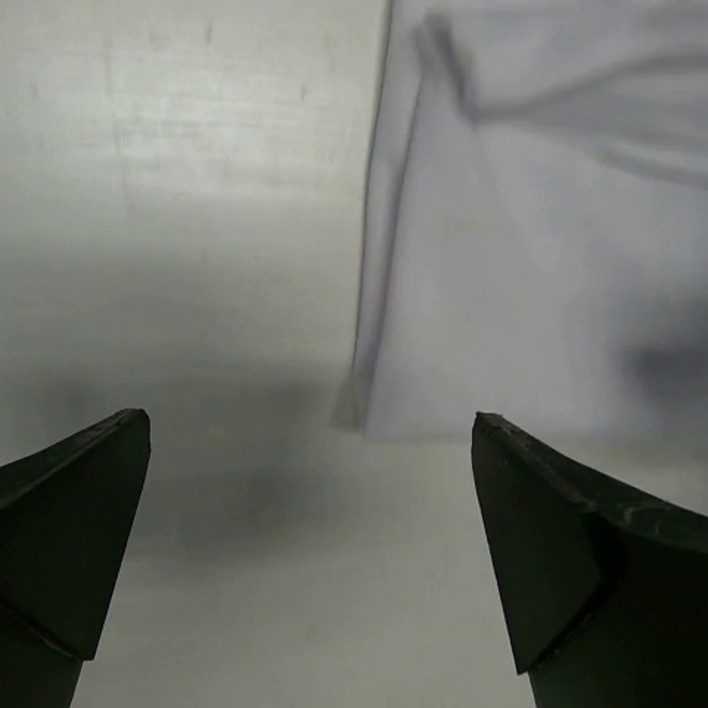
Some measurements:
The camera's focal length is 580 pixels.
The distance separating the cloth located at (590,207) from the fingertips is 16.9 centimetres.
